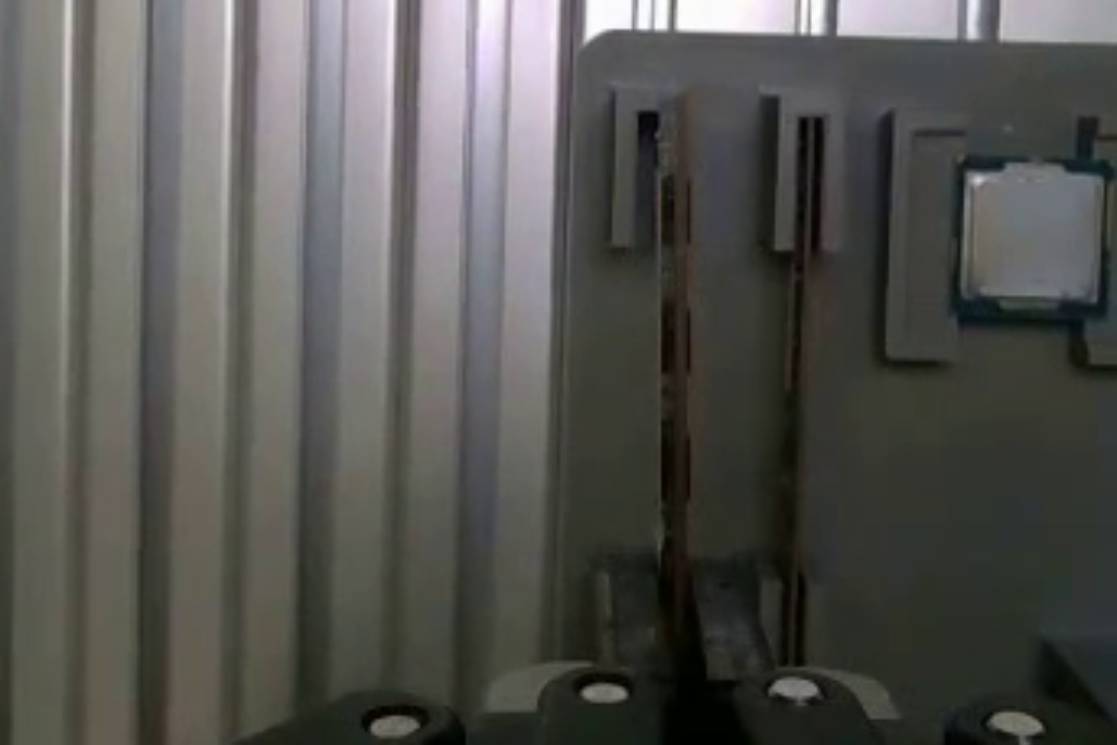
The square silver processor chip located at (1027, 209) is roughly 3.3 centimeters across.
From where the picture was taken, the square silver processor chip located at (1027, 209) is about 29.2 centimeters away.
